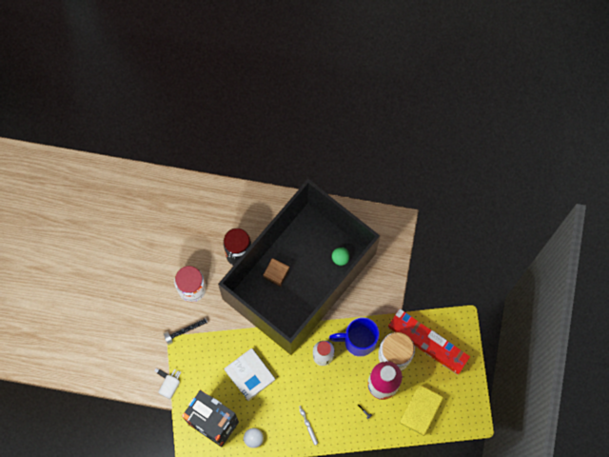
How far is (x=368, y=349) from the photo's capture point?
2848 millimetres

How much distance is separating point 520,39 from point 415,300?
85.9 centimetres

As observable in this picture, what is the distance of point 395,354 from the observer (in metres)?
2.824

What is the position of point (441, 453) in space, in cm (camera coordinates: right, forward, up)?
(37.6, 363.6, -61.9)

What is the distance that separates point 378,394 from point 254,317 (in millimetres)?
313

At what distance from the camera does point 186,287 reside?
9.361 ft

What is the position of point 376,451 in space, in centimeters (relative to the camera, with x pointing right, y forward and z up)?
(19.8, 363.6, -61.4)

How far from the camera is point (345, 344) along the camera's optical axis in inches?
114.40

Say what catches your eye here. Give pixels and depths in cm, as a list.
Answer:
- box [210, 418]: 270.9 cm
- jar [397, 349]: 282.7 cm

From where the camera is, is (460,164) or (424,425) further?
(460,164)

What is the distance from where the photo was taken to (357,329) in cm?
293.2

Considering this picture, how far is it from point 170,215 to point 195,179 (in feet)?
0.333

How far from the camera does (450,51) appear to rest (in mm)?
3930

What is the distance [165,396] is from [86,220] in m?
0.447

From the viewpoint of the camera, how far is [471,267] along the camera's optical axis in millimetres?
3767

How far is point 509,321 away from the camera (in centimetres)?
355.9

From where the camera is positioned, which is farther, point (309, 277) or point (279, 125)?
point (279, 125)
